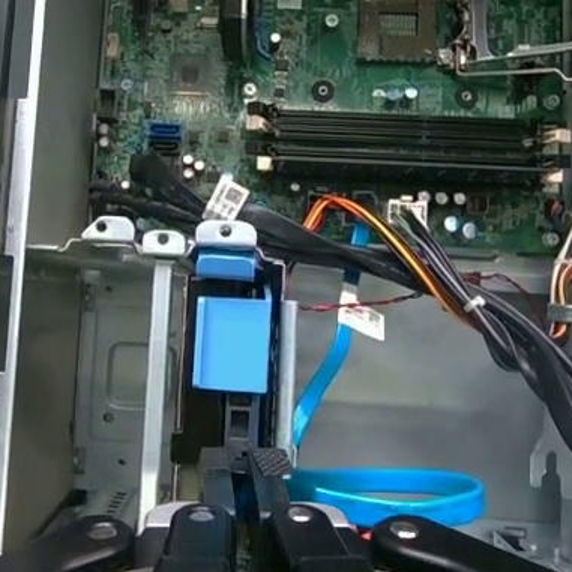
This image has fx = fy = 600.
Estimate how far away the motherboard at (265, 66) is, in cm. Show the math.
Real size ≈ 23.6 cm
Edges: (102, 66), (559, 66)
Apparent size = 559 - 102 = 457 px
Depth = focal length · real size / apparent size = 600 · 23.6 / 457 = 31.0 cm
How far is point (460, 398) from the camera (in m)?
0.316
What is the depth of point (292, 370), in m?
0.179
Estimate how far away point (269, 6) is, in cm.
32.2
